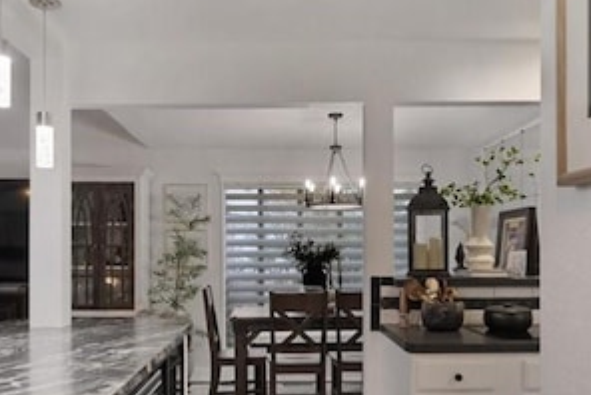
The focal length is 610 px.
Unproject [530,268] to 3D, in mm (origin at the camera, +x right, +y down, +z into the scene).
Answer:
(1289, 403, 3418)

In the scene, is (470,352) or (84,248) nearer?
(470,352)

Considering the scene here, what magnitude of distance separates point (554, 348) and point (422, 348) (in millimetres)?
1607

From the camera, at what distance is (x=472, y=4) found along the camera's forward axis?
306 cm

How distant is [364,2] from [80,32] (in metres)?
1.48

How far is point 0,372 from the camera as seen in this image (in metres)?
1.96

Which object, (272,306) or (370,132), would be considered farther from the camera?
(272,306)

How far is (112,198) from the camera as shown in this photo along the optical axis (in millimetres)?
5880

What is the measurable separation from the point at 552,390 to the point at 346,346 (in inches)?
153

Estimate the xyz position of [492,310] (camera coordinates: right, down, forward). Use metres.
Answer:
(0.97, 0.57, 3.03)

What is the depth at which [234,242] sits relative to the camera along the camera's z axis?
632 centimetres

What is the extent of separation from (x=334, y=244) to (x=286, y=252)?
0.51 m

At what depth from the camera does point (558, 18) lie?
41.3 inches

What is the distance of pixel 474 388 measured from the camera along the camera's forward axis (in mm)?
2611

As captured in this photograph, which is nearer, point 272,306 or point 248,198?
point 272,306

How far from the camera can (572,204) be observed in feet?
3.31

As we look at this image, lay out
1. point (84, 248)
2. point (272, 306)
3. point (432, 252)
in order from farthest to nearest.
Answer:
point (84, 248) → point (272, 306) → point (432, 252)

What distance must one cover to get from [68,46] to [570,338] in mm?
3134

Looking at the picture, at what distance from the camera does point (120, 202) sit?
5.88 meters

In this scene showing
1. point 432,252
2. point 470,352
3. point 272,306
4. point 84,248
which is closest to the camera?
point 470,352

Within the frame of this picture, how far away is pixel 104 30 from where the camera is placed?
10.7ft

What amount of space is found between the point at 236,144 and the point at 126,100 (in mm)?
2722

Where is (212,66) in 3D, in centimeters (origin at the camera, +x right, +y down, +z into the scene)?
(-46, -71, 348)
